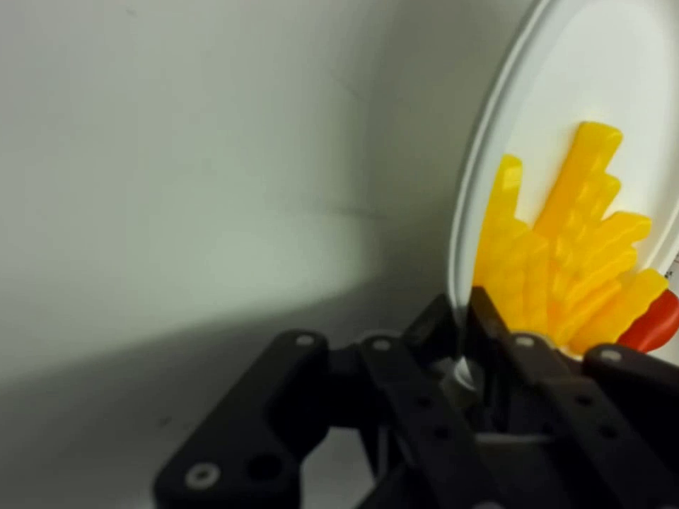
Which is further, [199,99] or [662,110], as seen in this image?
[662,110]

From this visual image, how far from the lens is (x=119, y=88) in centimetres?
11.9

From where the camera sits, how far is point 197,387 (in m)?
0.132

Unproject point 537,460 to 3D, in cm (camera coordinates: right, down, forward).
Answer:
(3.4, 3.5, 8.7)

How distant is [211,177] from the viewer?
13.3cm

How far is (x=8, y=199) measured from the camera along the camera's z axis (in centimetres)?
10.6

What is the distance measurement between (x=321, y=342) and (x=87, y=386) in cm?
5.3

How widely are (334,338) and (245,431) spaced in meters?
0.068

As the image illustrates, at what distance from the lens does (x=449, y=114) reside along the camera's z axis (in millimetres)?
193

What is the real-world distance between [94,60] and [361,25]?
0.275ft

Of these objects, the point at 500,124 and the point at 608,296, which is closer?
the point at 500,124

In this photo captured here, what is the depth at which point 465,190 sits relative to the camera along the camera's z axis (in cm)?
14.6

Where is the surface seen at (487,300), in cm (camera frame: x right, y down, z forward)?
(4.5, 1.4, 15.5)

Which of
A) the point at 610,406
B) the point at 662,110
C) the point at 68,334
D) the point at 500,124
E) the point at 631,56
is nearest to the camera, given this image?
the point at 610,406

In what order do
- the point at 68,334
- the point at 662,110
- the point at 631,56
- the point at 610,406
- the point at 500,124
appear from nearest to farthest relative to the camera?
1. the point at 610,406
2. the point at 68,334
3. the point at 500,124
4. the point at 631,56
5. the point at 662,110

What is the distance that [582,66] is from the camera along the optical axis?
0.611ft

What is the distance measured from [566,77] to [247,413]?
0.535 ft

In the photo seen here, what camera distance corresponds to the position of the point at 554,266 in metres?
0.206

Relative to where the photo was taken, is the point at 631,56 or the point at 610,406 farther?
the point at 631,56

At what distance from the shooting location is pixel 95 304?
11.7 cm

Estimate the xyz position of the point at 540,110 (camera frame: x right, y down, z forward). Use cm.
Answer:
(7.4, -5.3, 18.9)

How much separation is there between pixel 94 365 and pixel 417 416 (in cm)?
7.3
